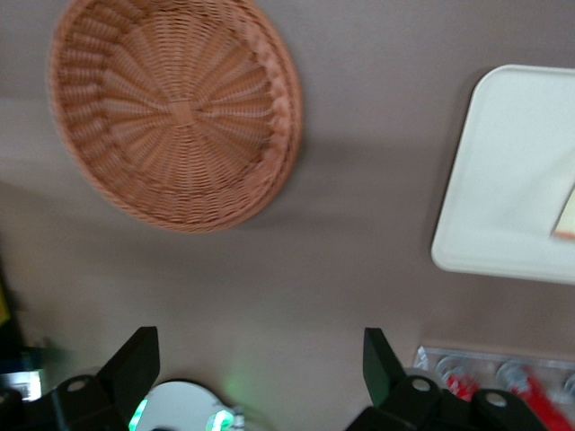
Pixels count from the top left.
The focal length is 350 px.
- Estimate, in the real 3D scene, the distance from pixel 377,71 to pixel 298,110. Use inches. Digits only.
= 4.3
- Please report how much more distance separates the camera from pixel 419,294 than from pixel 156,57. Use inches. Digits only.
= 4.3
- Of the two, pixel 102,194 and pixel 298,110, which one is farther back?
= pixel 102,194
- What distance is pixel 120,79 from the camera at? Use inches. Digits only.
= 16.8
- How far does pixel 377,71 lie from the point of view of this shot? Use inches. Digits only.
= 15.9
